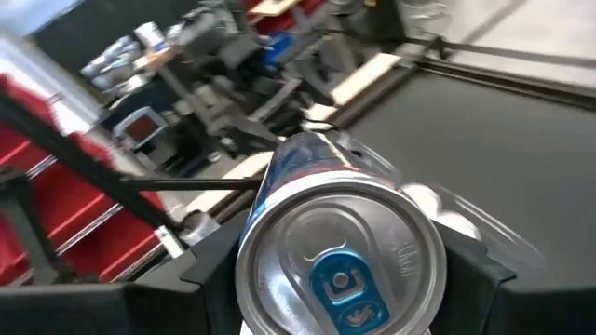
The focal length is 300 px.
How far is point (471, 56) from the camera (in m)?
2.167
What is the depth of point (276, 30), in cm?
322.4
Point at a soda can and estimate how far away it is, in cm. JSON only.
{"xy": [342, 261], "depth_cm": 7.0}
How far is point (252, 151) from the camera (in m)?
0.392
